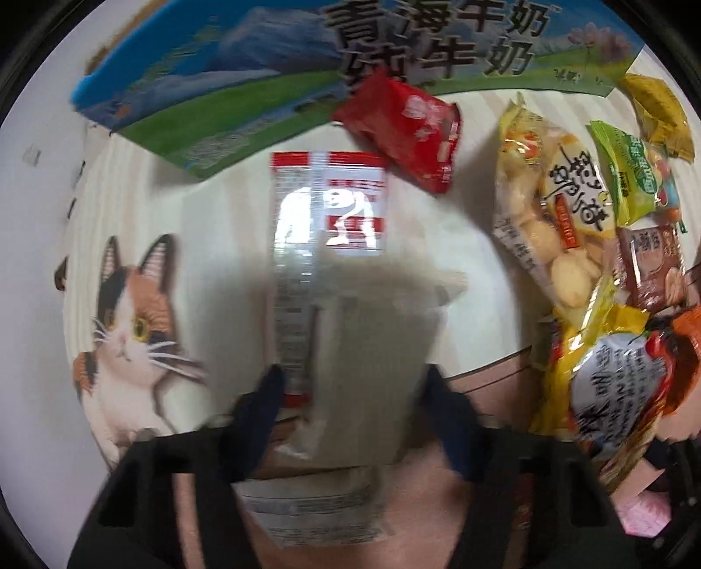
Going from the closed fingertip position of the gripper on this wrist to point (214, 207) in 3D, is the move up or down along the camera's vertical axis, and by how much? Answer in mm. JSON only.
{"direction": "up", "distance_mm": 82}

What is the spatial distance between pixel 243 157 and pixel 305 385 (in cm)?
12.4

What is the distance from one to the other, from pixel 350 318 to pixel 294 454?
73mm

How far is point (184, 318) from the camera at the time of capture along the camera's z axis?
0.120 metres

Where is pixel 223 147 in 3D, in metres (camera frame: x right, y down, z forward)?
(-0.067, -0.078, 0.113)

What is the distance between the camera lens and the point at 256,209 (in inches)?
4.83

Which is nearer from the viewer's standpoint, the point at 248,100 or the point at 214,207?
the point at 248,100

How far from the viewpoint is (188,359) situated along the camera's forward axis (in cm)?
11.8

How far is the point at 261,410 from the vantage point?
87 mm

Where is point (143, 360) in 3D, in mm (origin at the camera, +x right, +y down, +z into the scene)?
(-119, 37, 117)

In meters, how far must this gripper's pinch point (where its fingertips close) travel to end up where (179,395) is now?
0.095

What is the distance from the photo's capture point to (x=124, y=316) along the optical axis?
0.118 metres

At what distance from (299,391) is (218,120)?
0.130 m

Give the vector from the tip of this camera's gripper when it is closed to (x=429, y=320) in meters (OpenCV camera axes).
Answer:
(0.029, -0.026, -0.032)

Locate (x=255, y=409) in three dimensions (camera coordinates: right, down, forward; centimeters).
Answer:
(-3.3, 3.9, 8.3)

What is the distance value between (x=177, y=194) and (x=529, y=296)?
0.199 m

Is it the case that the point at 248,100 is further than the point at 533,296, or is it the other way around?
the point at 533,296

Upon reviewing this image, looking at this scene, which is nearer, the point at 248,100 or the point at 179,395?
the point at 248,100

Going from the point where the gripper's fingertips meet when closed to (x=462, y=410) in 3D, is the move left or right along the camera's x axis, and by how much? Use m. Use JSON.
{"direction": "right", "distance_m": 0.035}

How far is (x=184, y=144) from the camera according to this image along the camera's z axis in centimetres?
9.7

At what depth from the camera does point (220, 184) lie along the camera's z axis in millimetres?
127

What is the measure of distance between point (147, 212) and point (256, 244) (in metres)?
0.087

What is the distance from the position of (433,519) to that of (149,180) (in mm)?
270

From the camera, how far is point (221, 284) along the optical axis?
4.70 inches

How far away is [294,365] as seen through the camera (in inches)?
4.40
